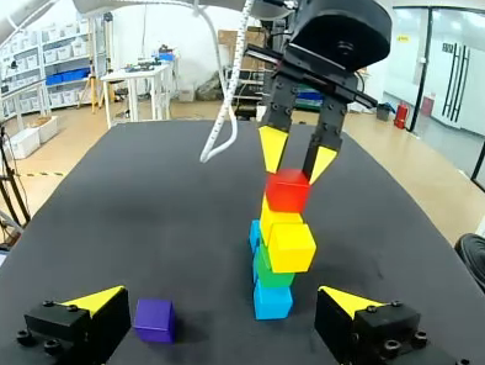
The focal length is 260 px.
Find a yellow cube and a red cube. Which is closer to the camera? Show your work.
Yellow cube: pixel (291, 248), depth ≈ 19.2 cm
Red cube: pixel (286, 190), depth ≈ 21.6 cm
Depths: 19.2 < 21.6
Closer to the camera: yellow cube
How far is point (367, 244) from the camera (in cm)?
32.2
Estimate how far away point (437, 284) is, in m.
0.254
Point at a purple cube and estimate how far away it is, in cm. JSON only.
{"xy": [154, 322], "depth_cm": 19.1}
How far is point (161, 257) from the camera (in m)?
0.292
